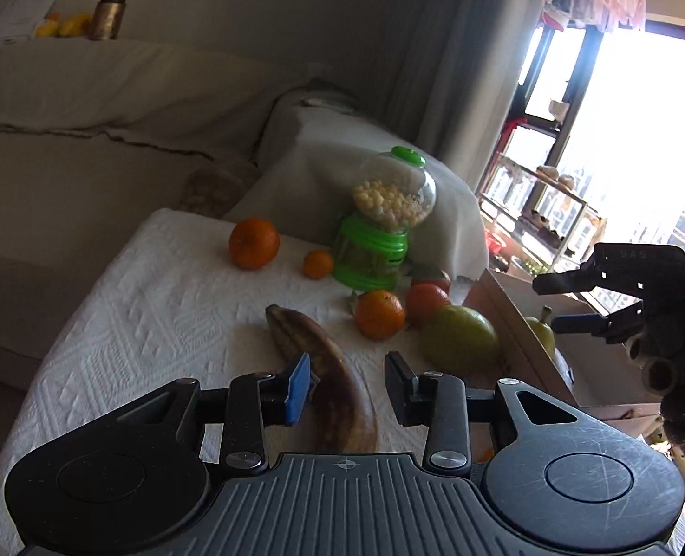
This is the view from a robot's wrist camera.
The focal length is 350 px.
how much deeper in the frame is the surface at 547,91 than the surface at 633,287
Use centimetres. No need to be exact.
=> 211
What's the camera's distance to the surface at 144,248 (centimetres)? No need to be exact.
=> 29
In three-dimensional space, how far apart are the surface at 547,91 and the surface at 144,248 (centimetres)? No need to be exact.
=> 322
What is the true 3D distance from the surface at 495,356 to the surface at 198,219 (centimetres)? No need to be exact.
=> 34
